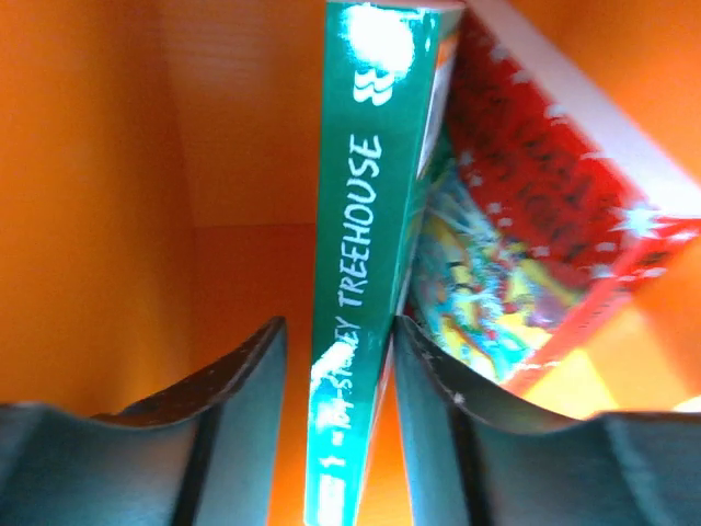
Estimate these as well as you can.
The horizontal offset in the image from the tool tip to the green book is 1.1 cm right.
